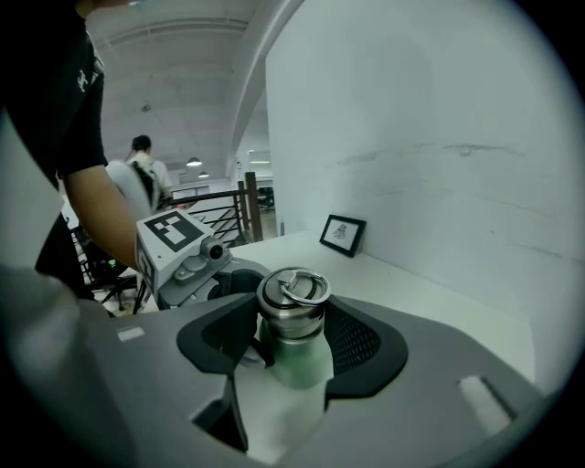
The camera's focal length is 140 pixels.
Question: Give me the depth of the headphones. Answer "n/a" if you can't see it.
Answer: n/a

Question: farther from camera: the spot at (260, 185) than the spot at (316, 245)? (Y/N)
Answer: Y

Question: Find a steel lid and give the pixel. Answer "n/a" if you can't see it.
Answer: (292, 297)

